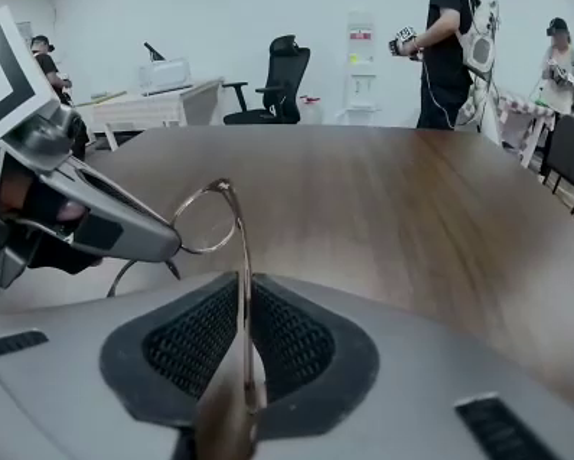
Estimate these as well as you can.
Q1. Which is at a greater distance from the camera, point <328, 129> or point <339, 103>?
A1. point <339, 103>

Q2. does point <250, 62> exceed 4.1 m in distance from the camera
A2. no

Q3. Say which is nearer to the lens: point <237, 41> or point <241, 351>.
A3. point <241, 351>

Q4. How far is point <137, 29> from where the picture was taken? Report lengths in m.
A4. approx. 1.4 m

Q5. Find the distance between point <219, 205> and the camera. Report lengths in m.
A5. approx. 0.4 m

Q6. What is the distance between point <328, 129> and point <237, 41>, measured point to point? Report lengths in m.
A6. approx. 1.9 m

